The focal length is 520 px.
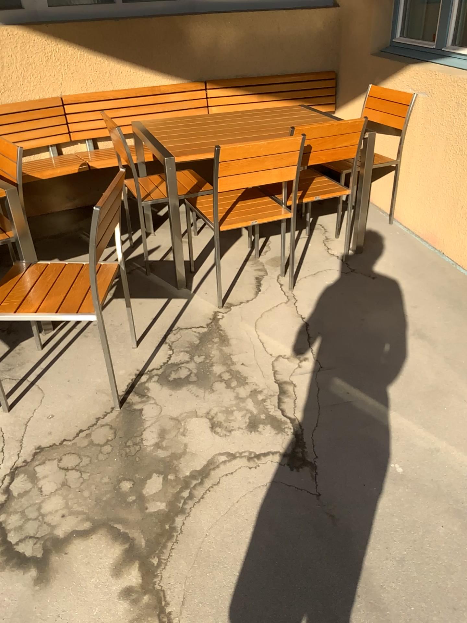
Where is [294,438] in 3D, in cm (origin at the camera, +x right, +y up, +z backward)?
(22, -48, -195)

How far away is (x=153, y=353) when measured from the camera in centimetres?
244

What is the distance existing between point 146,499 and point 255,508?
1.20ft

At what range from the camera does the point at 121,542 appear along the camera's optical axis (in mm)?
1605

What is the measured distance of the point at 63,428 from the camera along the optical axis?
2.03 metres

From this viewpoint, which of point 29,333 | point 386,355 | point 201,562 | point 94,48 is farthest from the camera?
point 94,48

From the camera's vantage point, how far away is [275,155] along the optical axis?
2459 mm

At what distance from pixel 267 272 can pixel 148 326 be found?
0.85 m

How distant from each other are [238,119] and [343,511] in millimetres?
2483

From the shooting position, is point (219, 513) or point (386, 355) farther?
point (386, 355)

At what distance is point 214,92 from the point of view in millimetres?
4062

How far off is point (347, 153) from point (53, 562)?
2294mm

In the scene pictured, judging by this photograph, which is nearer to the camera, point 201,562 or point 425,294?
point 201,562

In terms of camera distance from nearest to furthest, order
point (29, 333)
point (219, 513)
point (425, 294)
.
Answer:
point (219, 513) → point (29, 333) → point (425, 294)

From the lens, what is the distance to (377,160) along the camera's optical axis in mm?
3717

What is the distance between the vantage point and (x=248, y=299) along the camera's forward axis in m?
2.84

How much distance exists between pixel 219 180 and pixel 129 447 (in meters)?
1.23

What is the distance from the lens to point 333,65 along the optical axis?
4211 millimetres

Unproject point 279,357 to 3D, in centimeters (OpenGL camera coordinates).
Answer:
(21, -22, -239)

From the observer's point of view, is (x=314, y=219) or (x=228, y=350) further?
(x=314, y=219)

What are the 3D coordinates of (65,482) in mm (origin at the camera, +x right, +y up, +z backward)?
(-585, -597, -1806)

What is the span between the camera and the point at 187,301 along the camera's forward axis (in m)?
2.82

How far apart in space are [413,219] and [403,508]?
227cm
